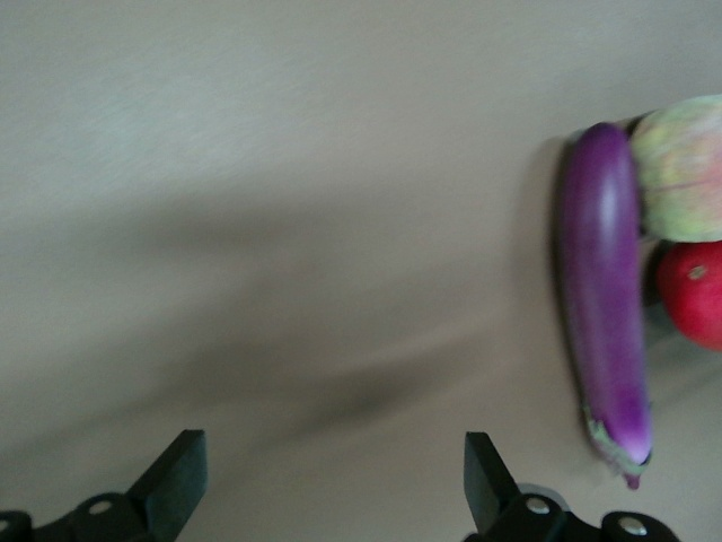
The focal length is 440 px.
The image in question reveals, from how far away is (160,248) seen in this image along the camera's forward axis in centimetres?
18.9

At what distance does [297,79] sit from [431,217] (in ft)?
0.307

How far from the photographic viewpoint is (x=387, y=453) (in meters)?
0.248

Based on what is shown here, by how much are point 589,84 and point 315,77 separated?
160mm

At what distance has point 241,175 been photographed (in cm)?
19.5

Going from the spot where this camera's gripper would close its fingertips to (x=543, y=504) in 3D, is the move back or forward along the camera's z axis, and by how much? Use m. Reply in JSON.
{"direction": "back", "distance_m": 0.061}

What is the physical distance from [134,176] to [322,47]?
0.325 feet

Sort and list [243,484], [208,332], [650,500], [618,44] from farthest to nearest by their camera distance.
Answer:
[650,500] > [618,44] > [243,484] > [208,332]

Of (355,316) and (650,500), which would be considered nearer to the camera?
(355,316)

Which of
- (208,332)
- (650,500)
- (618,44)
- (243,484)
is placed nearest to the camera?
(208,332)

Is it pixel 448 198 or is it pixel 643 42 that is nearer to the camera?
pixel 448 198

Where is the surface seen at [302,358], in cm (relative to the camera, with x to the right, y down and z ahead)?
(-3.1, 4.2, 22.1)

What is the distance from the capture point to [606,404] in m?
0.267

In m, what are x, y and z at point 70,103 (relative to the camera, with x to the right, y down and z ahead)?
(-0.114, -0.067, 0.168)

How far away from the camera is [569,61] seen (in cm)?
24.0

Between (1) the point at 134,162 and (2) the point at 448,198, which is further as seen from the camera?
(2) the point at 448,198

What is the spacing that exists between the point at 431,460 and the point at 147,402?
0.161 metres

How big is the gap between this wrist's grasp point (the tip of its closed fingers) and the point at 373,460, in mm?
93

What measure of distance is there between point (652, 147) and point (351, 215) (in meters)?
0.169

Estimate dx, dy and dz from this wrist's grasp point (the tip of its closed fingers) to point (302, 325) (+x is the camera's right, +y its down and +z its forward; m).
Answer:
(-0.020, -0.038, 0.053)

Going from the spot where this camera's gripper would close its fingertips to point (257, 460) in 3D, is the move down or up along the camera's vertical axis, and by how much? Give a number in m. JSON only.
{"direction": "down", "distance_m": 0.032}

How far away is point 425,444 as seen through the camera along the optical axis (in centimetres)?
25.6

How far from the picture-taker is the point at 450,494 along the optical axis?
0.270 meters

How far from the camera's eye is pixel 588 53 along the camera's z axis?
0.243 m

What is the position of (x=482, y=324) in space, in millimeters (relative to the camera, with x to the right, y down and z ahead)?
(68, 28, 253)

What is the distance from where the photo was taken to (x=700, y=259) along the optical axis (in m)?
0.253

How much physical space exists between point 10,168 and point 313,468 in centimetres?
19.3
